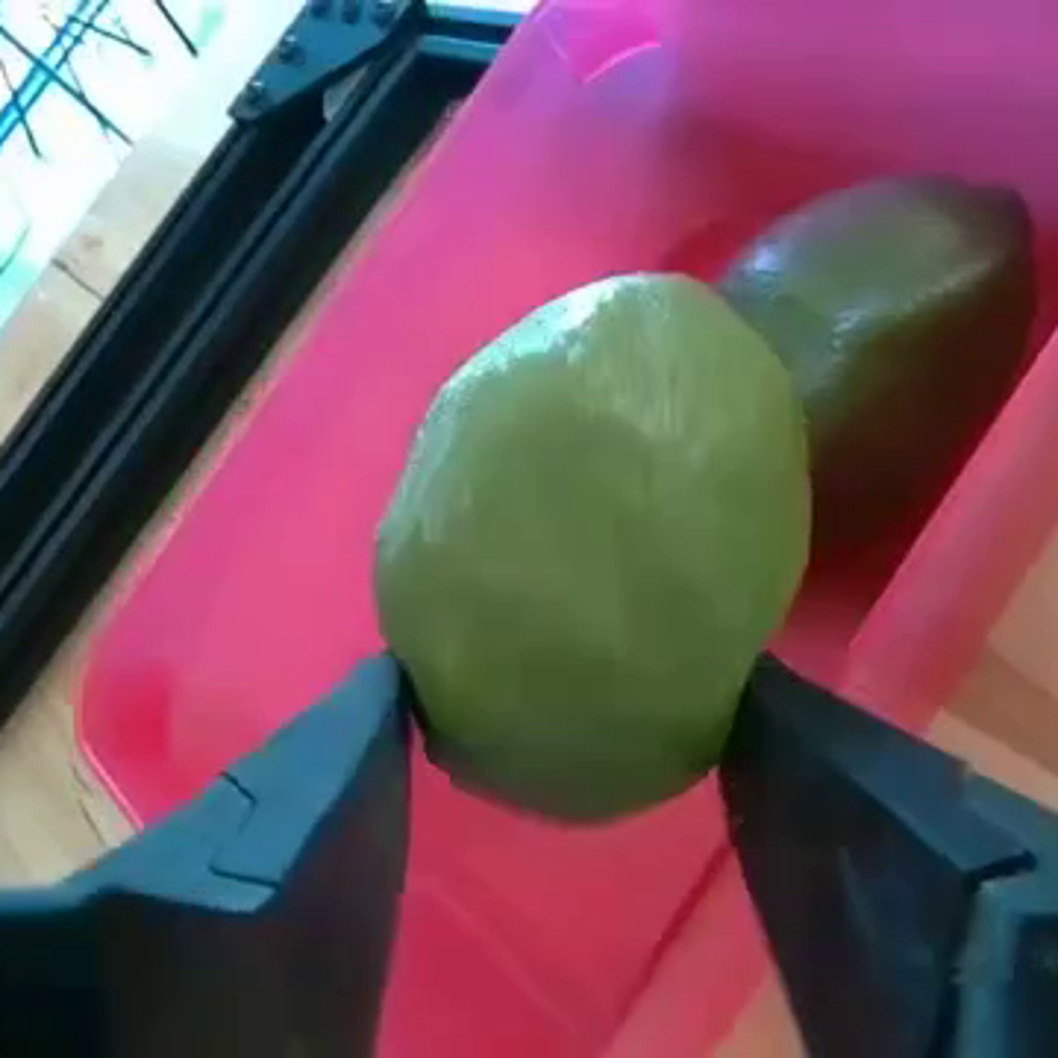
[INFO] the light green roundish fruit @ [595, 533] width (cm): 4
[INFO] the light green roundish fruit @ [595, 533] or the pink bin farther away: pink bin
